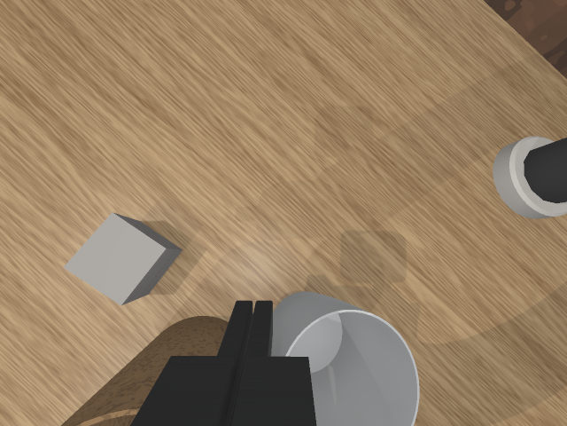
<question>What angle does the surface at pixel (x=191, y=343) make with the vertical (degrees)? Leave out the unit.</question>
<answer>0</answer>
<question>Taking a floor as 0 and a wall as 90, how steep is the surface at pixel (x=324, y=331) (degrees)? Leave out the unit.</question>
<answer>0</answer>
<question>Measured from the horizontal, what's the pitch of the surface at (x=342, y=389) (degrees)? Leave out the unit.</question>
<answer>87</answer>
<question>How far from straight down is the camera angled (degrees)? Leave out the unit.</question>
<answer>13</answer>
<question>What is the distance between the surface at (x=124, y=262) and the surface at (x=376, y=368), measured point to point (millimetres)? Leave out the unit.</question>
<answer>177</answer>
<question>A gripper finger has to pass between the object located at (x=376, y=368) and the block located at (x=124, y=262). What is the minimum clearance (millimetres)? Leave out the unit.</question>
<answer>90</answer>
